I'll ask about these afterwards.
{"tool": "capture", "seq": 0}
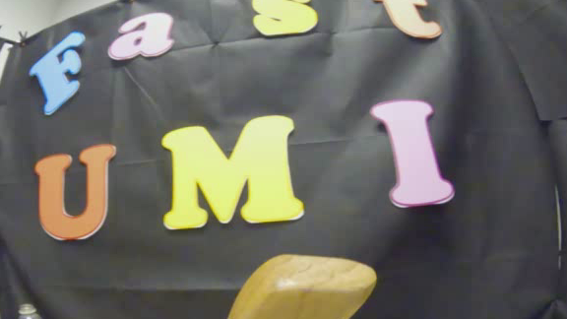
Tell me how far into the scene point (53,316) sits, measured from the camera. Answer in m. 0.663 metres
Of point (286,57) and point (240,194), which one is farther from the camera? point (286,57)
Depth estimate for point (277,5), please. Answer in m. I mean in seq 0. 1.002 metres
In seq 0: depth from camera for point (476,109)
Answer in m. 0.786 metres
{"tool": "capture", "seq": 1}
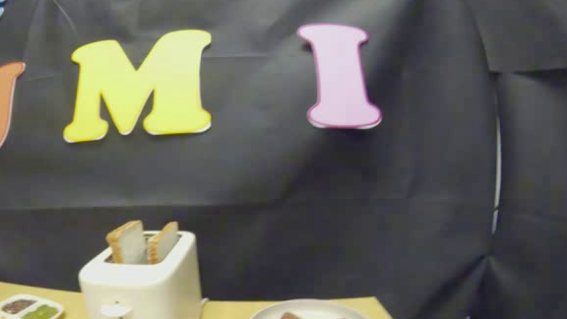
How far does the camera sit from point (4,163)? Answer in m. 0.580 metres
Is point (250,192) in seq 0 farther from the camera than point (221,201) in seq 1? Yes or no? yes
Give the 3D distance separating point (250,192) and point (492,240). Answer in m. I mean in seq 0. 0.655 metres
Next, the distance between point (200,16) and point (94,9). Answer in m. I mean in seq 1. 0.303 metres
